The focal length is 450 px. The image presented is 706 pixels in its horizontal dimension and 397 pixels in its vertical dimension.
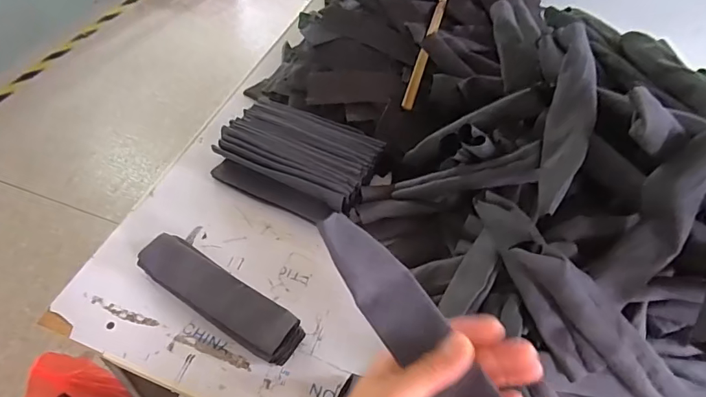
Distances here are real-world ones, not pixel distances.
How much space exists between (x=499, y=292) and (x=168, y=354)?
0.326 m

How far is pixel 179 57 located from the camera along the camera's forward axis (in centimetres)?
219.1

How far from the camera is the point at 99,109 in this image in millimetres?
1794

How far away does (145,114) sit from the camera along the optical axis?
1847 mm

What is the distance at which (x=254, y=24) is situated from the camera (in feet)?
8.207

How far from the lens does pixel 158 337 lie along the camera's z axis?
0.424 meters

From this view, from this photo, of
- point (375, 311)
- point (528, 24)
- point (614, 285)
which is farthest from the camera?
point (528, 24)

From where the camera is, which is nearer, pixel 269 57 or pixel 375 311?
pixel 375 311

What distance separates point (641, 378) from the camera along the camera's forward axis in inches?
15.72

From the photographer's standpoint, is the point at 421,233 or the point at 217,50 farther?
the point at 217,50

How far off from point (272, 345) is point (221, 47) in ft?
7.248

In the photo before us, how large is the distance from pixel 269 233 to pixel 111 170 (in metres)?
1.361

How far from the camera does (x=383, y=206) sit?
1.760ft

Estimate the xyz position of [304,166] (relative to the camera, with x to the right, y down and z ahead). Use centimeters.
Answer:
(-6.2, -3.9, 55.7)

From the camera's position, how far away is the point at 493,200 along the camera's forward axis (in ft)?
1.507

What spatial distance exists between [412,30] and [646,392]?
535mm

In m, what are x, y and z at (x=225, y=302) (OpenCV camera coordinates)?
(-0.129, 0.104, 0.428)

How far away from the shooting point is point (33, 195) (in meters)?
1.486

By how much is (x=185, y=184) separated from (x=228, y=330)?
0.230m

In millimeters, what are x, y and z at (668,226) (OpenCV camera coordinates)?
(249, 24, 391)

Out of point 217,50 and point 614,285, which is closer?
point 614,285

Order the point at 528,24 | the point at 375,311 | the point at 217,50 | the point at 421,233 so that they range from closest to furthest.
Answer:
the point at 375,311 < the point at 421,233 < the point at 528,24 < the point at 217,50

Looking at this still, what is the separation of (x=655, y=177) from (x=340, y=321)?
0.301 m
